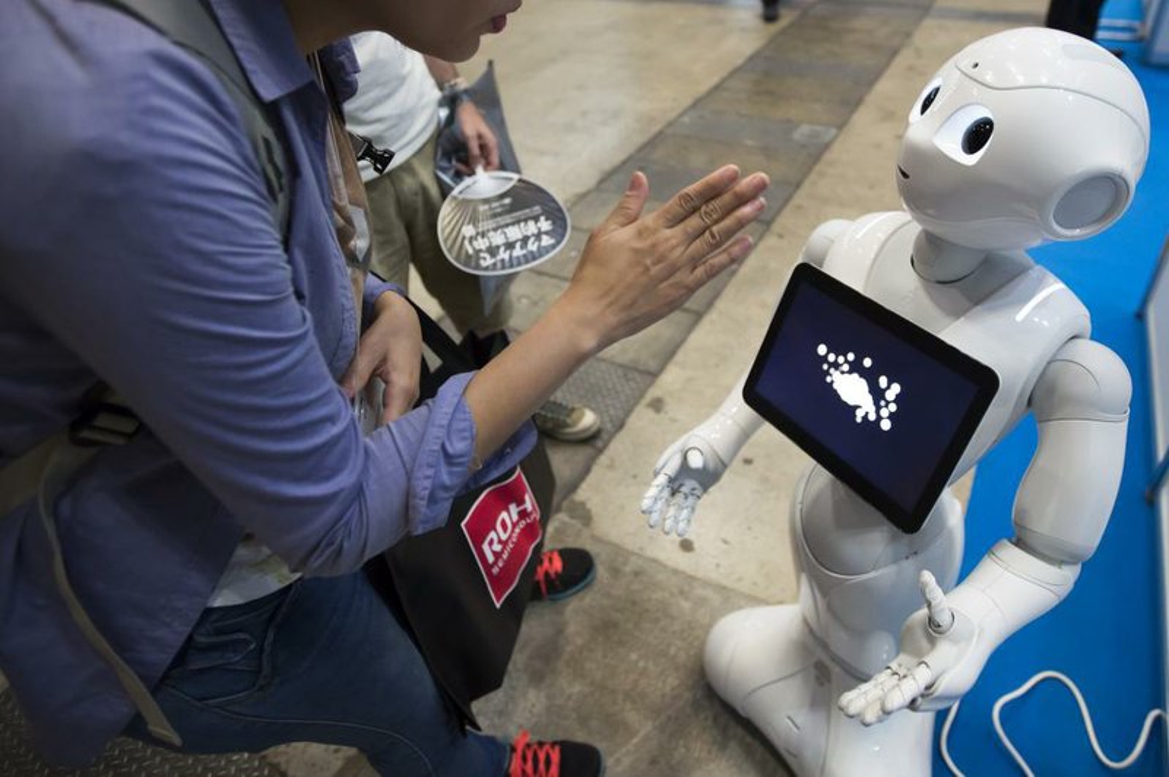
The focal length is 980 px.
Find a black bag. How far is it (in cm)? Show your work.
Location: (469, 561)
Endpoints: (463, 716), (466, 351)
Size in pixels = sqrt((466 - 463)^2 + (716 - 351)^2) = 365 px
Actual size: about 35.9 cm
Distance = focal length * actual size / size in pixels = 980 * 35.9 / 365 = 96.4 cm
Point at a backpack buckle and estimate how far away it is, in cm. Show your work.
Location: (104, 425)
Endpoints: (69, 433), (139, 419)
Size in pixels = sqrt((139 - 69)^2 + (433 - 419)^2) = 71 px
Actual size: about 4.7 cm
Distance = focal length * actual size / size in pixels = 980 * 4.7 / 71 = 64.9 cm
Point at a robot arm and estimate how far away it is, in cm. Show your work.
Location: (1036, 546)
Endpoints: (876, 722), (1127, 371)
Size in pixels = sqrt((1127 - 876)^2 + (722 - 371)^2) = 432 px
Actual size: about 36.2 cm
Distance = focal length * actual size / size in pixels = 980 * 36.2 / 432 = 82.1 cm
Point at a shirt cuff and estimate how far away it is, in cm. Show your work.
Location: (456, 457)
Endpoints: (414, 533), (474, 373)
Size in pixels = sqrt((474 - 414)^2 + (533 - 373)^2) = 171 px
Actual size: about 12.3 cm
Distance = focal length * actual size / size in pixels = 980 * 12.3 / 171 = 70.5 cm
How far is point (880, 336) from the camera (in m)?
0.859
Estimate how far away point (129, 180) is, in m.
0.514
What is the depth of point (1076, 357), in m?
0.822
